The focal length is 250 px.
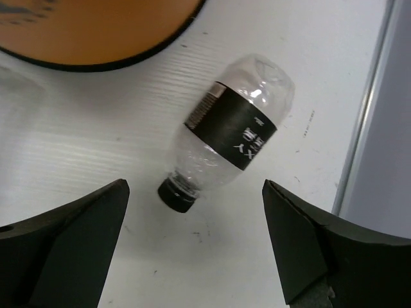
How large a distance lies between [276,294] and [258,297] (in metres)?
0.022

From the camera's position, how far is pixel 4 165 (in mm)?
203

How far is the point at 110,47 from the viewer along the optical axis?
17.0cm

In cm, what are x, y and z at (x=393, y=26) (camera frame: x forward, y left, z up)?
(25.8, -19.5, 13.6)

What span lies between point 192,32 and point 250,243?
21.3cm

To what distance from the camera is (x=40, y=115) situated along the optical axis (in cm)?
20.2

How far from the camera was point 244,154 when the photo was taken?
0.605ft

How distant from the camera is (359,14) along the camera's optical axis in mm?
245

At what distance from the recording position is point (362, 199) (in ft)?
0.954

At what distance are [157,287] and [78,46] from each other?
0.223 metres

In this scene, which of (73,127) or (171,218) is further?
(171,218)

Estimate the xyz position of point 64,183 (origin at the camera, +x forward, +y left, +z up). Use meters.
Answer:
(0.215, 0.121, -0.022)

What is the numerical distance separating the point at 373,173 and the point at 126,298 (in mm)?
301

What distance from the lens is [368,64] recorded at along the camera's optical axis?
0.257 metres

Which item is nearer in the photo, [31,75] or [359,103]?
[31,75]

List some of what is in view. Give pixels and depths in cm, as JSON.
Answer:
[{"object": "worktop", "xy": [96, 128], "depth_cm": 21.3}]

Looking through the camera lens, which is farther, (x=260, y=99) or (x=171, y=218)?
(x=171, y=218)

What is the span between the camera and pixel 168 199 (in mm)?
204
